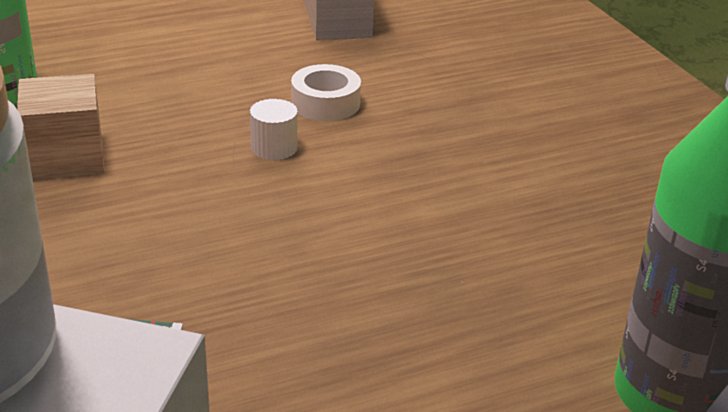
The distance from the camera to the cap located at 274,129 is 71 cm.
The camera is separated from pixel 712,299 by 49 cm.
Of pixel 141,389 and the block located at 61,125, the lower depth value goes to pixel 141,389.
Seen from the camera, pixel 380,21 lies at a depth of 91 cm.
